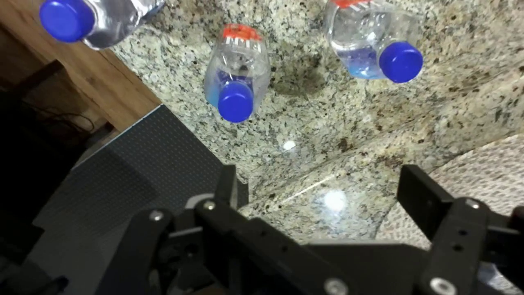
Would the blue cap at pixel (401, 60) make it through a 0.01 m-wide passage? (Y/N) N
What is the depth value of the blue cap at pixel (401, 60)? Depth: 0.241 m.
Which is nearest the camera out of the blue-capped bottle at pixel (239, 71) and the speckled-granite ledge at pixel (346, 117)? The blue-capped bottle sits closer.
